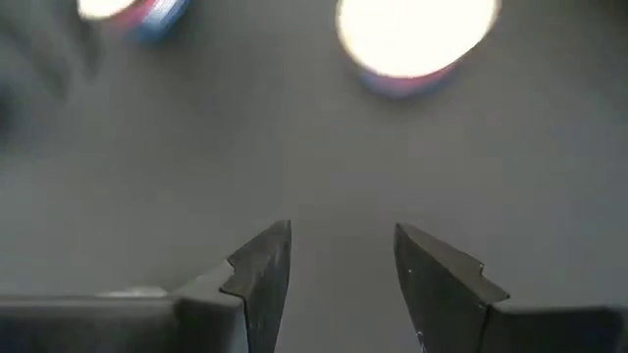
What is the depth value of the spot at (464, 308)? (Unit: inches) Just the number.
2.5
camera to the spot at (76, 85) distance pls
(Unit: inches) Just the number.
10.9
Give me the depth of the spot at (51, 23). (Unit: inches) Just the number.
11.4
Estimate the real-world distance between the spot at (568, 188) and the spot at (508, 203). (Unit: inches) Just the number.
1.5
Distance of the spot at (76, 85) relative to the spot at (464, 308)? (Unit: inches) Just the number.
13.3
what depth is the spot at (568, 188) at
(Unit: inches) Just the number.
8.1
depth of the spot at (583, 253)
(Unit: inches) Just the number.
7.8
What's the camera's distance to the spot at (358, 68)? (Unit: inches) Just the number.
9.3
